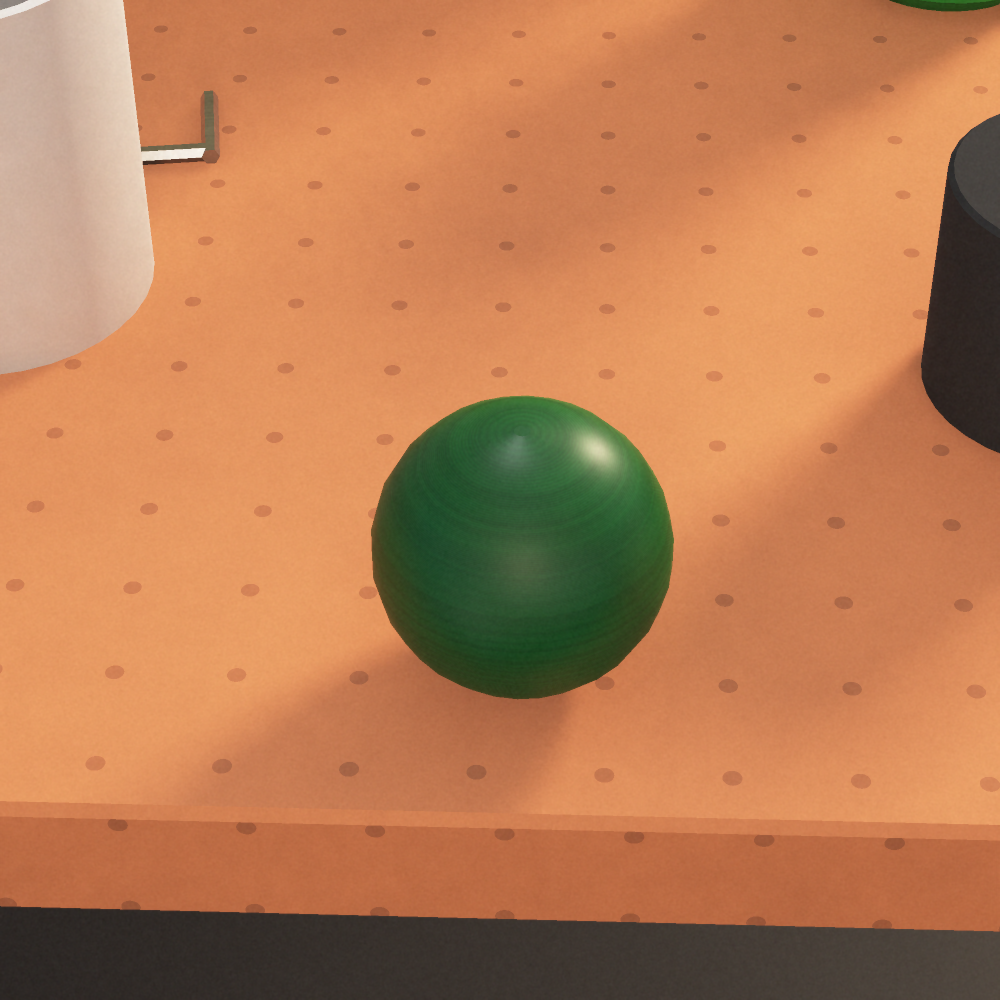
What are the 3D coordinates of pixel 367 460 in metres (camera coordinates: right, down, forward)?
(-0.028, -0.008, 0.531)

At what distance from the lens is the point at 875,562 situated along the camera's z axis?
506 millimetres

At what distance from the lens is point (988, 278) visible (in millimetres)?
507

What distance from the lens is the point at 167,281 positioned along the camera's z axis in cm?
57.8

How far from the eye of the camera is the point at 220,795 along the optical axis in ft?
1.51

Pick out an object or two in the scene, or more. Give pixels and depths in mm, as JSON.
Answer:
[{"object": "ball", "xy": [522, 547], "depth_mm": 440}]

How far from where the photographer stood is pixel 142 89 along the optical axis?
25.19 inches

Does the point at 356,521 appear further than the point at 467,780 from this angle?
Yes

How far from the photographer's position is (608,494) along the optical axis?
446 mm

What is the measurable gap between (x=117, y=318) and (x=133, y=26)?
0.431 ft

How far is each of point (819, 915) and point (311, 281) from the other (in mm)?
198

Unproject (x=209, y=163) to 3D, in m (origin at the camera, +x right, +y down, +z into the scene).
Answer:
(-0.072, -0.083, 0.614)

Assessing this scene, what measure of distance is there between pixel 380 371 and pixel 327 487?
40 millimetres

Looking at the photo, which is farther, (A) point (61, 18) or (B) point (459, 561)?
(A) point (61, 18)

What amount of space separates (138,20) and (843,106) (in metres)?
0.19

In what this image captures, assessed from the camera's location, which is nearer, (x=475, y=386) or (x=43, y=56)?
(x=43, y=56)

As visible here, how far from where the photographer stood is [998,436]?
0.53 metres

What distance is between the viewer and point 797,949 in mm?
1433
